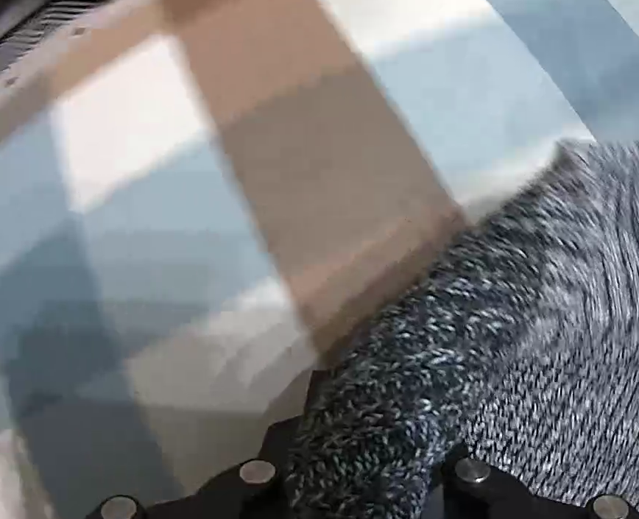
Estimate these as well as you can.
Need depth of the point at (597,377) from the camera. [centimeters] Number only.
11.4

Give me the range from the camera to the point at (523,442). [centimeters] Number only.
11.2

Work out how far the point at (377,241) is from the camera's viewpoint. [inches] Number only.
5.3

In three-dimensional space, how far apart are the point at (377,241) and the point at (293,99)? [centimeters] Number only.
5.9

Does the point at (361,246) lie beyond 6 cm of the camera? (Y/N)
Y

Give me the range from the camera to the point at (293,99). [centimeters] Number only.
15.1

